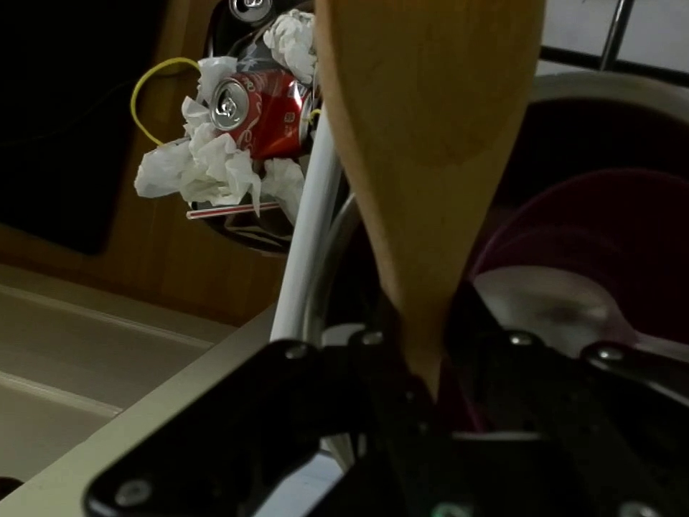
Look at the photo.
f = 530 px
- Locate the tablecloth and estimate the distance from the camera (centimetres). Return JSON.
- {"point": null, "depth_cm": null}
- At which pixel can you see the red can, and how far away, in centimetres? Return JSON.
- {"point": [274, 110], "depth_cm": 57.0}
